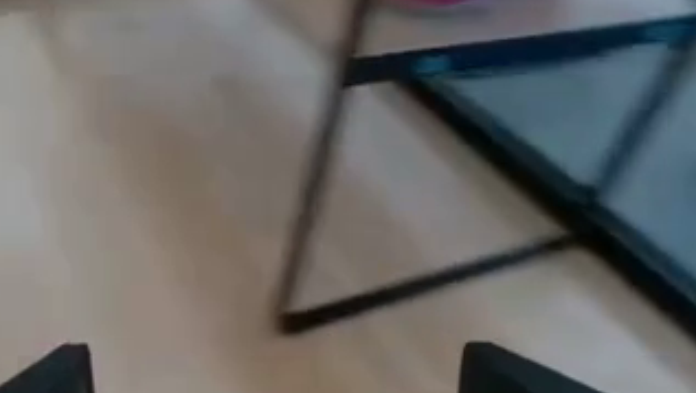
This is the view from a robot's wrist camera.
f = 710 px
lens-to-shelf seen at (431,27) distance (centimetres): 28.2
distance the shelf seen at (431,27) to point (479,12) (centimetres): 2.8
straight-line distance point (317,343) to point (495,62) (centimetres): 14.7
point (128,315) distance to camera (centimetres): 32.5
